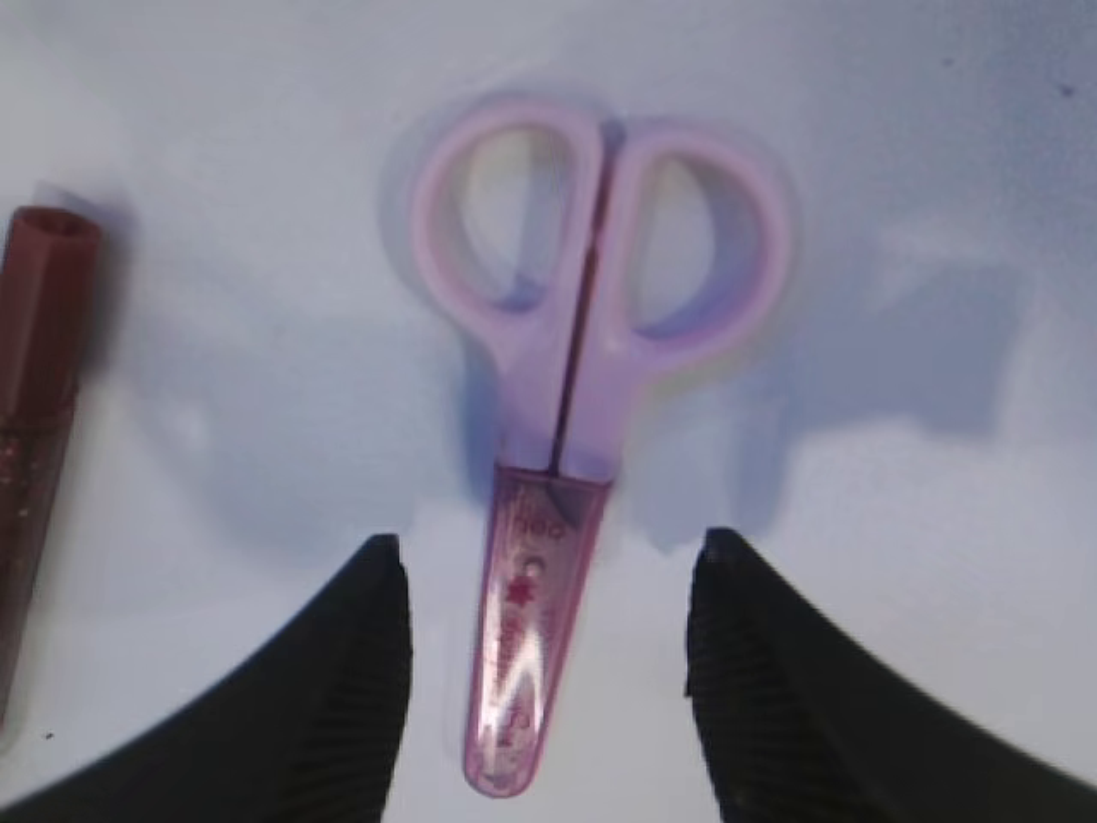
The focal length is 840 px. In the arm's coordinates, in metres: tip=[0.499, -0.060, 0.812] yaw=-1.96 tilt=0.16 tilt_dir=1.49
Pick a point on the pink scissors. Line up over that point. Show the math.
Pink scissors: at (573, 360)
Where the gripper would land: (554, 507)
Offset right in the image ≈ 0.002 m
Offset up in the image ≈ 0.024 m
Image right, in the arm's axes = (cos(yaw), sin(yaw)) = (cos(-1.96), sin(-1.96)) = (-0.379, -0.925)
Image up, in the arm's axes = (-sin(yaw), cos(yaw)) = (0.925, -0.379)
Move = offset right × image right + offset up × image up = 0.002 × (-0.379, -0.925) + 0.024 × (0.925, -0.379) = (0.021, -0.011) m
New position = tip + move = (0.499, -0.060) + (0.021, -0.011) = (0.520, -0.071) m
Length of the move = √(0.021² + (-0.011)²) = 0.024 m
Lined up before moving (within 0.02 m)? 0.024 ≥ 0.02, so no
